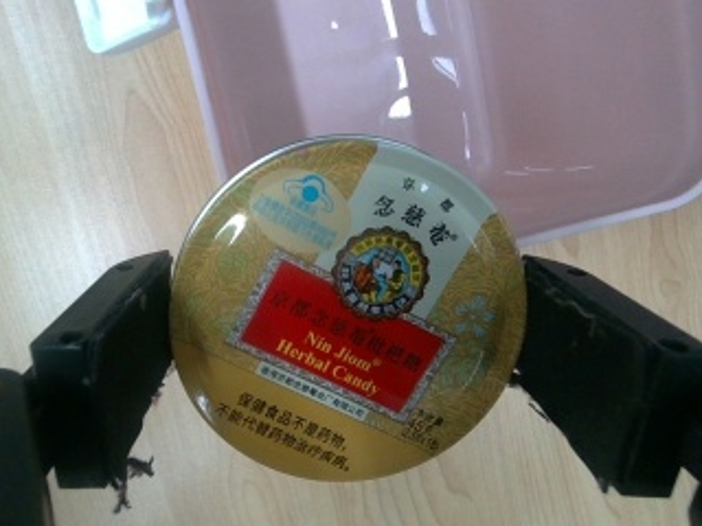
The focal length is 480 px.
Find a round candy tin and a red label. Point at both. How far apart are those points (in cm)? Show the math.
Round candy tin: pixel (349, 292), depth ≈ 8.4 cm
Red label: pixel (369, 356), depth ≈ 8.6 cm
Offset across the image ≈ 1.2 cm
Depth offset = 8.6 - 8.4 = 0.2 cm
Total distance = √(offset across the image² + depth offset²) = √(1.2² + 0.2²) = 1.2 cm
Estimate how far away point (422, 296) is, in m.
0.084
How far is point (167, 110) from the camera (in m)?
0.246
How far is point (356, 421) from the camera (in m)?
0.089
